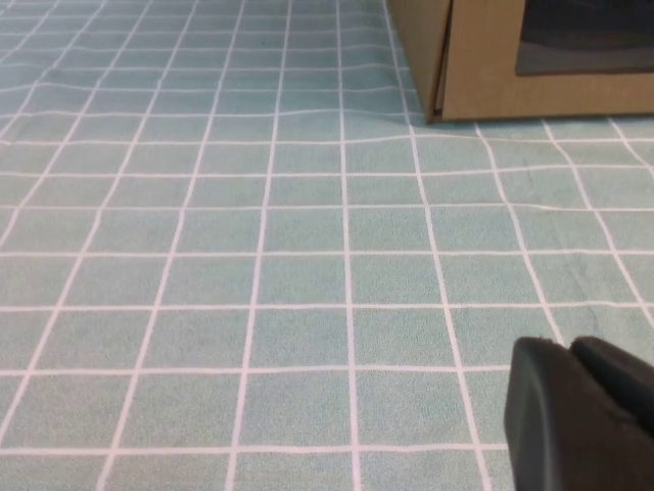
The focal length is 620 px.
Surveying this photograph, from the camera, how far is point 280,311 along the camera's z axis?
1.008 feet

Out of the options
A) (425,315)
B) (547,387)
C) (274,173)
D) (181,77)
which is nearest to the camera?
(547,387)

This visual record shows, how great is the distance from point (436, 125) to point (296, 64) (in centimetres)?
14.8

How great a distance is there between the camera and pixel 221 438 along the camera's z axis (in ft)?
0.831

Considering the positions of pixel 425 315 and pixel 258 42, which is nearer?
pixel 425 315

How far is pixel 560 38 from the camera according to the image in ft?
1.344

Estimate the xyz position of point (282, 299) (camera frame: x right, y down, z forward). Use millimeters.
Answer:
(-23, 24, 314)

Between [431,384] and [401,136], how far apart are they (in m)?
0.213

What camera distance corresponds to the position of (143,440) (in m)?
0.253

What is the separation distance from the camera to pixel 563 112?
0.440 meters

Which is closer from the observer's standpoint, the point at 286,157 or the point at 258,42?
the point at 286,157

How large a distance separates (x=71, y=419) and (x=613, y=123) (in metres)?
0.395

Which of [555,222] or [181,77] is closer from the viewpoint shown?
[555,222]

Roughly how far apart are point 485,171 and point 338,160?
0.096 m

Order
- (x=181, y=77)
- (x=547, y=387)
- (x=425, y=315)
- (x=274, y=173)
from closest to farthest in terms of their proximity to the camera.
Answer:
1. (x=547, y=387)
2. (x=425, y=315)
3. (x=274, y=173)
4. (x=181, y=77)

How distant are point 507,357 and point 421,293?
0.054 metres

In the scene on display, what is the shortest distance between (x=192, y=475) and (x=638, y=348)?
203 millimetres

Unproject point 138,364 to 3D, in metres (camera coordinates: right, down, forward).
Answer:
(-0.086, 0.051, 0.283)

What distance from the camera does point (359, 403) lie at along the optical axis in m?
0.265

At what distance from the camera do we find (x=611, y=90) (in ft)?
1.419

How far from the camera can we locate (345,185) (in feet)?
1.281

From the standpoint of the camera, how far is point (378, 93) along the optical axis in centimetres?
48.7

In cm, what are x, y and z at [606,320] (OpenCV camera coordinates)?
(13.3, 3.3, 29.9)
